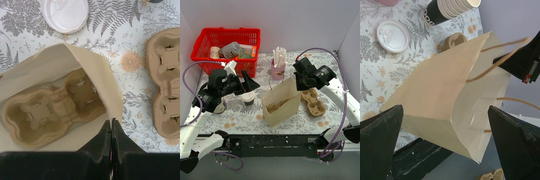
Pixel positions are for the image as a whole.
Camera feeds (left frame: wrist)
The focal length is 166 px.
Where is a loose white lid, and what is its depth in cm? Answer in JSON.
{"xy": [65, 14], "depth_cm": 33.2}
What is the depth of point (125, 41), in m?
0.355
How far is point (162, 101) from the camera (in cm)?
35.2
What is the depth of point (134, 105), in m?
0.396
